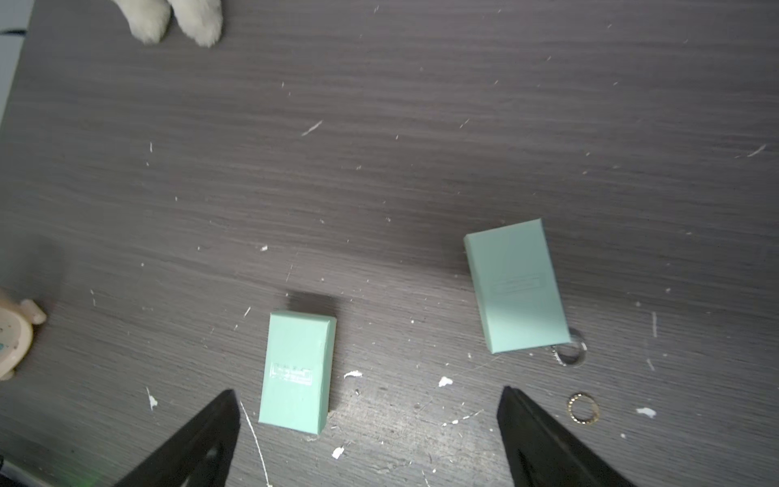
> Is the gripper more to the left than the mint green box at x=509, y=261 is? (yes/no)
Yes.
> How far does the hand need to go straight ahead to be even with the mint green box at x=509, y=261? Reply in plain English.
The along-axis distance from the fingertips to the mint green box at x=509, y=261 works out to 10.6 centimetres.
